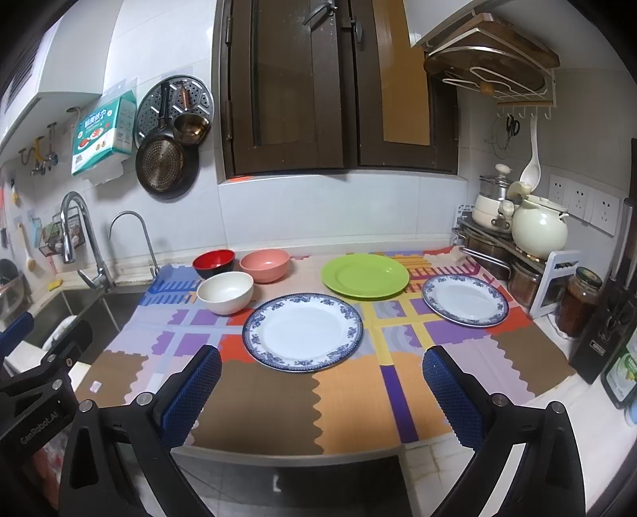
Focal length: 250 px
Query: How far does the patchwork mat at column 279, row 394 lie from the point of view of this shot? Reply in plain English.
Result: The camera sees the patchwork mat at column 279, row 394 at a depth of 0.303 m.
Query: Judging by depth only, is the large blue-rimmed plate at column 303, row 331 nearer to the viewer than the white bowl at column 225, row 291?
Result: yep
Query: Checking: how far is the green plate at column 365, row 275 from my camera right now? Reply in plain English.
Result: The camera is separated from the green plate at column 365, row 275 by 0.582 m.
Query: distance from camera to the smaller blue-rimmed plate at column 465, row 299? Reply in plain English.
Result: The distance from the camera to the smaller blue-rimmed plate at column 465, row 299 is 0.472 m.
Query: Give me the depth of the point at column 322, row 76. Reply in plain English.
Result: The range from the camera to the point at column 322, row 76 is 0.448 m.
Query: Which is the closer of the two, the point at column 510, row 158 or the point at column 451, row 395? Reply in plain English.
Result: Between the point at column 510, row 158 and the point at column 451, row 395, the one that comes first in depth is the point at column 451, row 395.
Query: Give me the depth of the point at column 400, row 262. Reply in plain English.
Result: The distance between the lens and the point at column 400, row 262 is 0.642 m.
